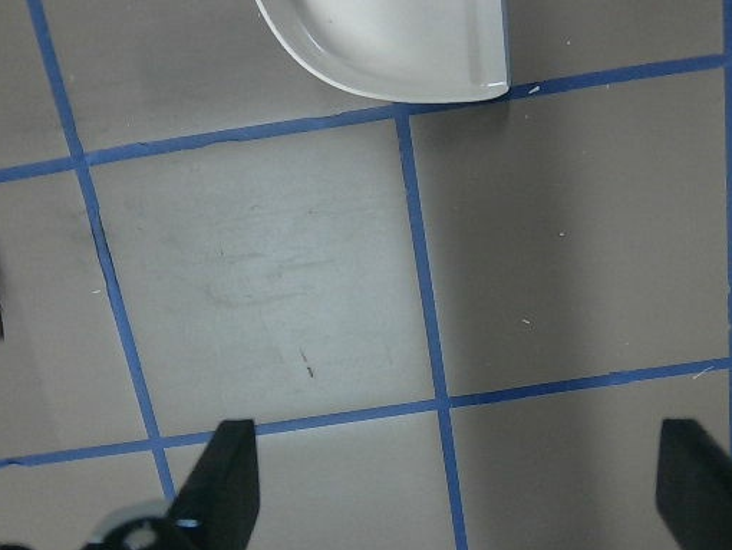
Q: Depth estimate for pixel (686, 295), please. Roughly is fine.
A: 20 inches.
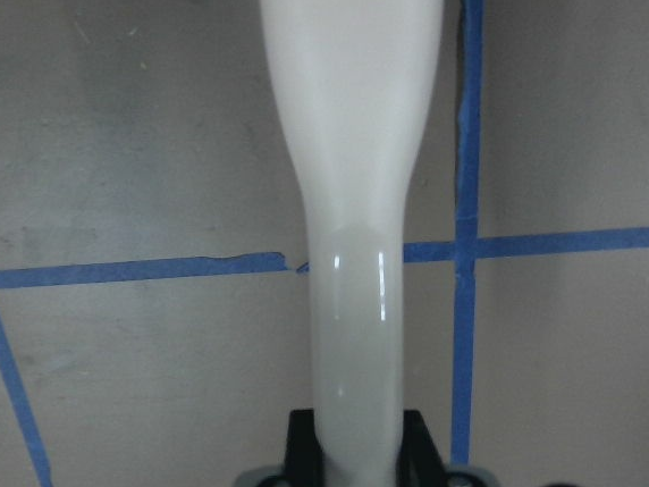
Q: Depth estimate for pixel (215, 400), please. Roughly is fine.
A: 11 inches.
